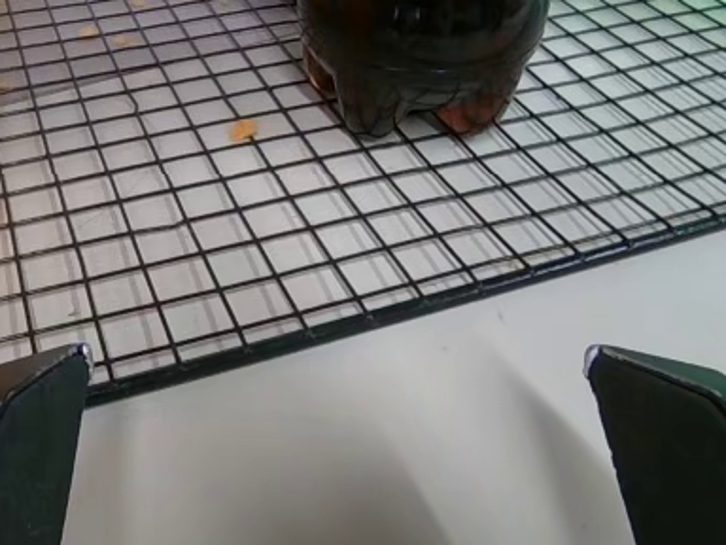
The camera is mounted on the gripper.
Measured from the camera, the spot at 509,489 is 13.5 centimetres away.
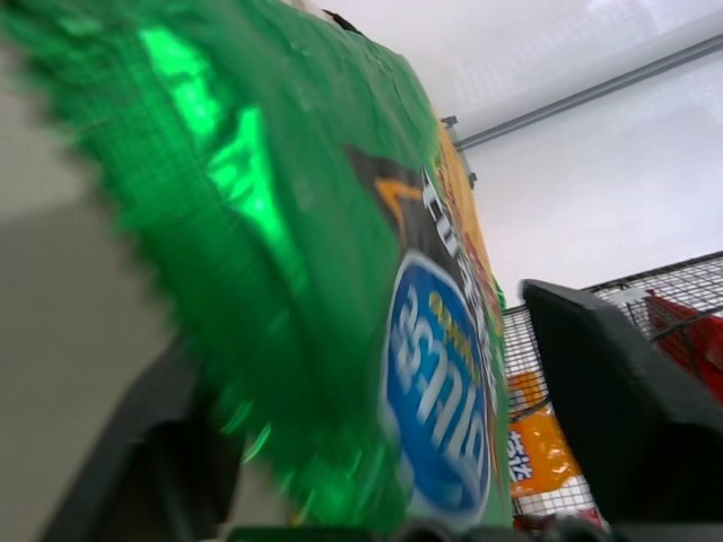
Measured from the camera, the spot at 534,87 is 77.8 centimetres away.
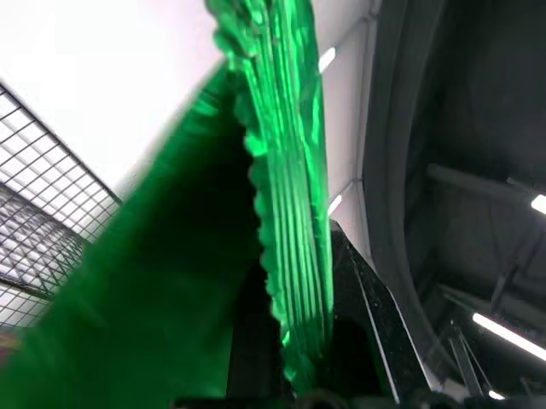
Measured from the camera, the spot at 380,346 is 6.1 centimetres away.
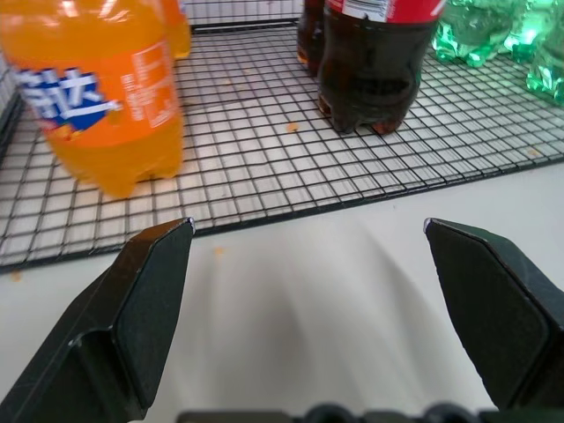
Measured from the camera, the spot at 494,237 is 7.9 centimetres away.
